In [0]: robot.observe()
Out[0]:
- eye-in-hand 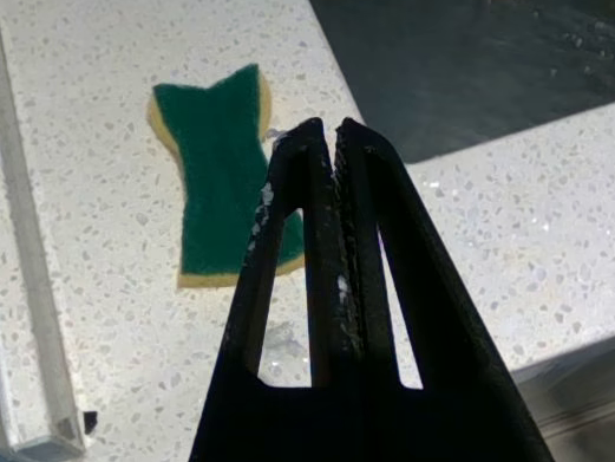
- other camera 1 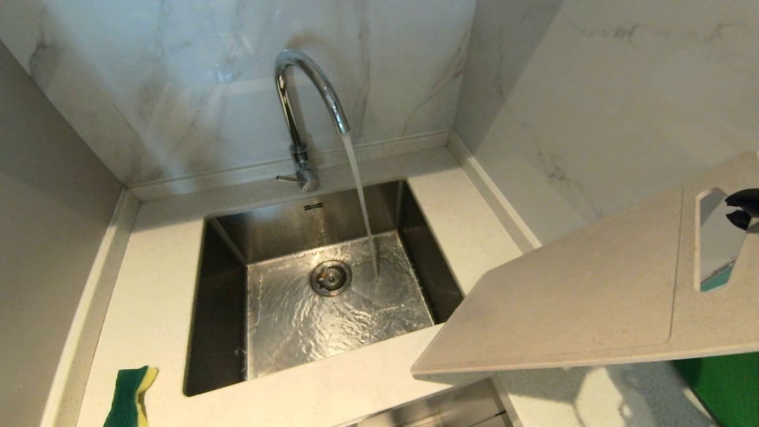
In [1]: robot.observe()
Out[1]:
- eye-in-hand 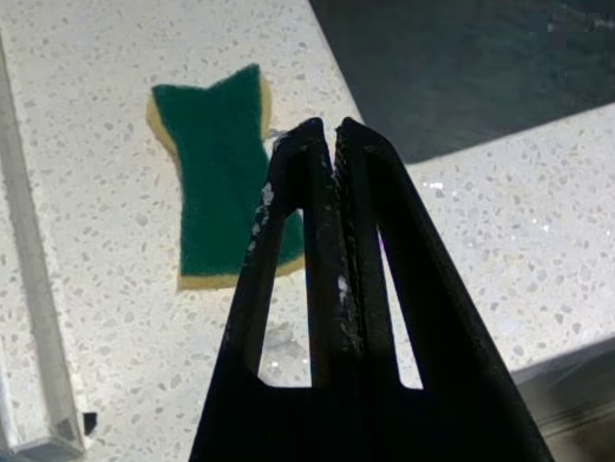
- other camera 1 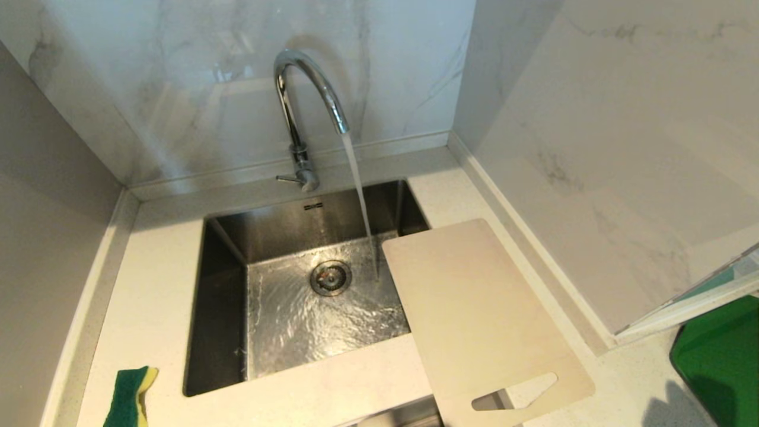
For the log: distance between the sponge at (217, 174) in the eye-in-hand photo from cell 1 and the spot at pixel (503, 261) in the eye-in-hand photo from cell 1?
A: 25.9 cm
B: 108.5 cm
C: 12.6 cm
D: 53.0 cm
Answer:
C
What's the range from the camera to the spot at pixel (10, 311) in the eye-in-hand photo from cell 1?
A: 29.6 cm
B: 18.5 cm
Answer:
A
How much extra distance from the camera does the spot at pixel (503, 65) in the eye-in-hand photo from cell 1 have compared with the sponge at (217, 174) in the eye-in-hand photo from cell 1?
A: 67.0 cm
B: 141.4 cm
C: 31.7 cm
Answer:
C
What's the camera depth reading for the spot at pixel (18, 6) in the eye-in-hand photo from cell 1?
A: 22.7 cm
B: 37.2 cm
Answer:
B
